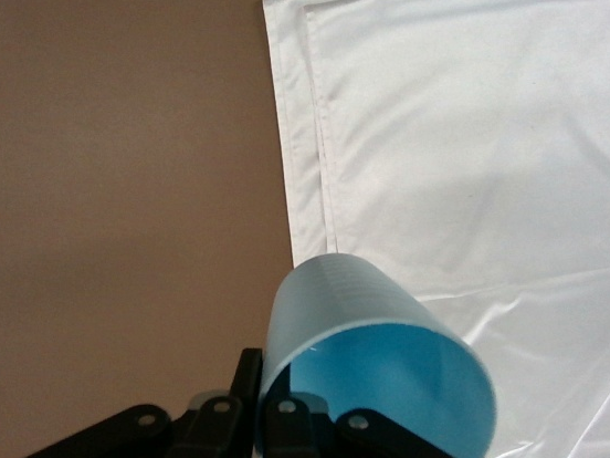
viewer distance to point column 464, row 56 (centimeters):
47.1
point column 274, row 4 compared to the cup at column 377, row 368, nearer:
cup at column 377, row 368
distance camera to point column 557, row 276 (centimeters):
53.2
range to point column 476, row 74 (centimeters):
47.6
